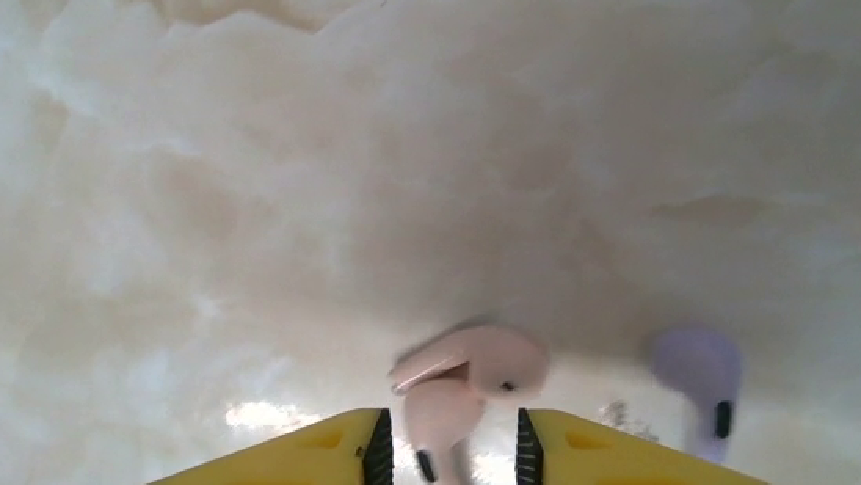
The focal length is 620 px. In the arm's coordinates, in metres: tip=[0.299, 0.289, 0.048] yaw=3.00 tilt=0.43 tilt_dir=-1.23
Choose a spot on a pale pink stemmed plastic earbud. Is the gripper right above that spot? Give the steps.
Pale pink stemmed plastic earbud: pixel (499, 363)
Going straight down, the gripper lands at: (490, 363)
Offset right in the image ≈ 0.001 m
Offset up in the image ≈ 0.000 m
Image right, in the arm's axes = (cos(yaw), sin(yaw)) = (cos(3.00), sin(3.00)) = (-0.990, 0.141)
Image up, in the arm's axes = (-sin(yaw), cos(yaw)) = (-0.141, -0.990)
Move = offset right · image right + offset up · image up = 0.001 · (-0.990, 0.141) + 0.000 · (-0.141, -0.990) = (-0.001, 0.000) m
Goal = tip + move = (0.299, 0.289) + (-0.001, 0.000) = (0.298, 0.289) m
Length of the move = √((-0.001)² + 0.000²) = 0.001 m
Lined up (within 0.02 m)? 0.001 < 0.02, so yes
